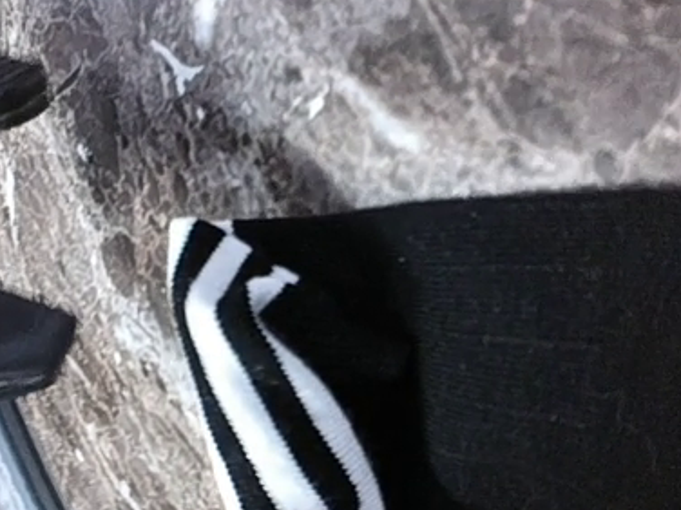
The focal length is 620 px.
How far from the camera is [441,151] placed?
7.5cm

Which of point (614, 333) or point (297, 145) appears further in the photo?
point (297, 145)

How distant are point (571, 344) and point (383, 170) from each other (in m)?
0.033

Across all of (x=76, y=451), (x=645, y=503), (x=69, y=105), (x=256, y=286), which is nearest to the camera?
(x=645, y=503)

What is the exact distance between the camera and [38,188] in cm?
16.7

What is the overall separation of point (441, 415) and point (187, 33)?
7.8 cm

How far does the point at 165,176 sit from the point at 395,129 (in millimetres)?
56

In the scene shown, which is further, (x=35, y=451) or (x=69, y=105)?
(x=35, y=451)

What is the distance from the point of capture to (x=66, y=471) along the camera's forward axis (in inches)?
7.99

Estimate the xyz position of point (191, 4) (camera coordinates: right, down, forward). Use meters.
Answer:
(-0.026, -0.045, 0.103)

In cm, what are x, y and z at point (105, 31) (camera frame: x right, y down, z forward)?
(-5.1, -5.0, 12.5)

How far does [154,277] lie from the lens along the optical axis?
0.417 ft

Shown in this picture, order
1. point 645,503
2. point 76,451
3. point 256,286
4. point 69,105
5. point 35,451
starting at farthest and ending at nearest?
point 35,451 > point 76,451 > point 69,105 > point 256,286 > point 645,503

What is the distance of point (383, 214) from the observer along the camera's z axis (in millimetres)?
83

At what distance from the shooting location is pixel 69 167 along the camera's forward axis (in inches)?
5.84

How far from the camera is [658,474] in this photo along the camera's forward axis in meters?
0.059

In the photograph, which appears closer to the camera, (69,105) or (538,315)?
(538,315)

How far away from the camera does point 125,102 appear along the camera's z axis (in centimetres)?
12.4

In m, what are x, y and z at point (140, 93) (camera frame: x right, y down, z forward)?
(-0.040, -0.033, 0.119)

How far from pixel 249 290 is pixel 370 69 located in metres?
0.033

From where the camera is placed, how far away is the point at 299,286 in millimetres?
84

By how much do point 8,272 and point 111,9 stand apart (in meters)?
0.122

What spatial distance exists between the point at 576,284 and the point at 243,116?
0.059 meters
